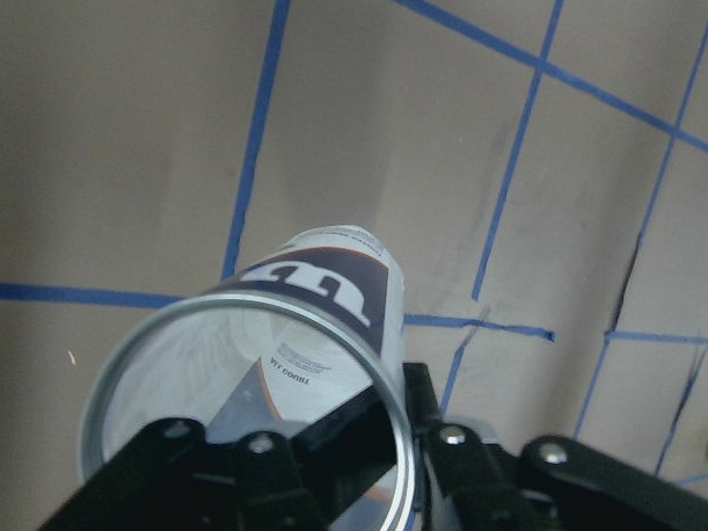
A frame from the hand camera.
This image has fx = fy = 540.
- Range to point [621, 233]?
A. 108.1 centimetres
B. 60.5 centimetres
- B
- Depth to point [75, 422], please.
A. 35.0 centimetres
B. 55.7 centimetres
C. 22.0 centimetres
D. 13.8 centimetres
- A
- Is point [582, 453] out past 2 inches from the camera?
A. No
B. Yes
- B
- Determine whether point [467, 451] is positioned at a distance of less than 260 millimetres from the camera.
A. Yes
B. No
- A
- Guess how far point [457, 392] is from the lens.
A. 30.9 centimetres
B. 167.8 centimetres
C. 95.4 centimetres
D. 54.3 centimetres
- D
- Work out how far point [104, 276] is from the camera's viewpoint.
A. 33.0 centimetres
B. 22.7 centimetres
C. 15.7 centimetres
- A
